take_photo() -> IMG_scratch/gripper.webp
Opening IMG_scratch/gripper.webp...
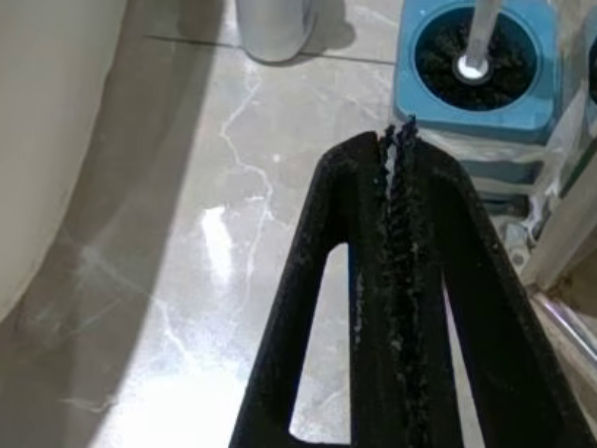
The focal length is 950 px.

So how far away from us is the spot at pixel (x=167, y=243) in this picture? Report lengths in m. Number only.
0.740

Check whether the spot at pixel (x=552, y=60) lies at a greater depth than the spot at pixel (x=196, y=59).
No.

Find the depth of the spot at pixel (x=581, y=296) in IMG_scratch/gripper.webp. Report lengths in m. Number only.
0.672

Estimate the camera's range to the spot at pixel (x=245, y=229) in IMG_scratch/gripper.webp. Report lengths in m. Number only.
0.743

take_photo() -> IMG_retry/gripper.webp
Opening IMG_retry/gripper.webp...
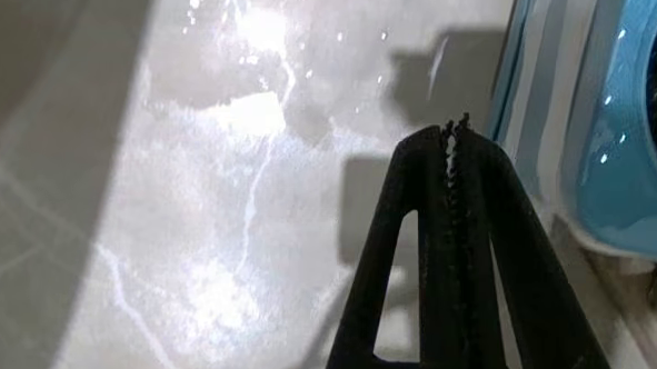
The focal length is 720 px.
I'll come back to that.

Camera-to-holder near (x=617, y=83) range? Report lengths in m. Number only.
0.161

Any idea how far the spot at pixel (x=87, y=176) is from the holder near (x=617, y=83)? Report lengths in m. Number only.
0.259

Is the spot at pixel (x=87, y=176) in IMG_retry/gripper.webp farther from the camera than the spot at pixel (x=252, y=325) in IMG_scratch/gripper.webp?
No.

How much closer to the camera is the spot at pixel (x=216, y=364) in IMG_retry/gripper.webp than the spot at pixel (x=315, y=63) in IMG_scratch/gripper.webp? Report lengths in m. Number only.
0.434

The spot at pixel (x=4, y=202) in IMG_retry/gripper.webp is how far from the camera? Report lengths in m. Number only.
0.349

